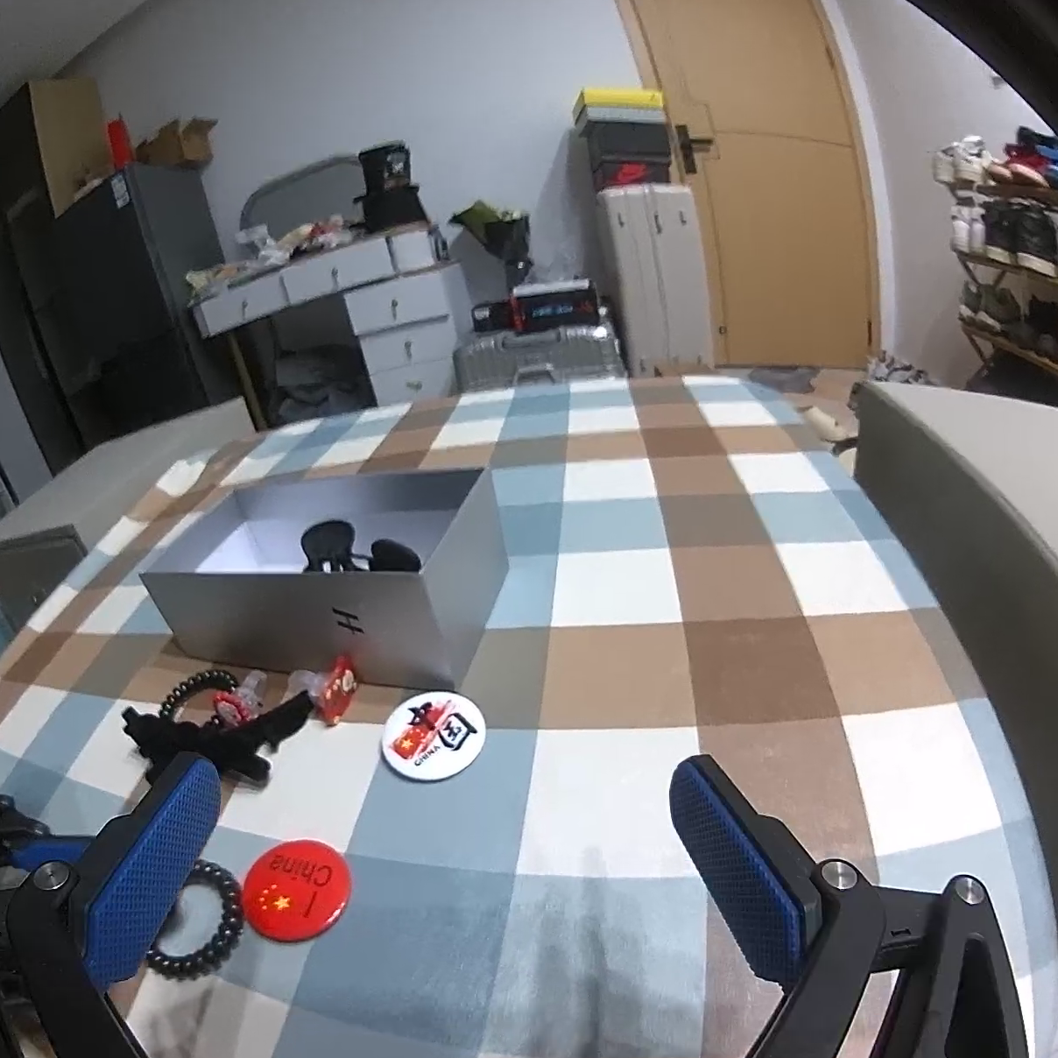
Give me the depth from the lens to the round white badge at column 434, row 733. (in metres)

0.213m

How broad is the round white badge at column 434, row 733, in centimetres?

4.2cm

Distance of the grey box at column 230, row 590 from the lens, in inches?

9.8in

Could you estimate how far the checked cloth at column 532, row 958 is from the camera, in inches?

5.4in

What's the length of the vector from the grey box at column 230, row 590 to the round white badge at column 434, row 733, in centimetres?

12.2cm

